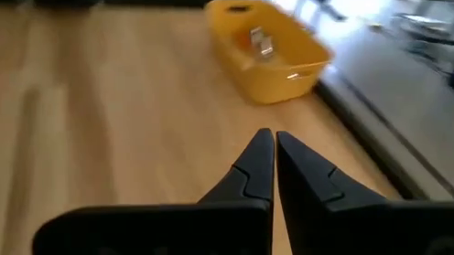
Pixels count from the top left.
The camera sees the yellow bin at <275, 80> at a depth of 40.9cm.
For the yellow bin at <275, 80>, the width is 21.7cm.
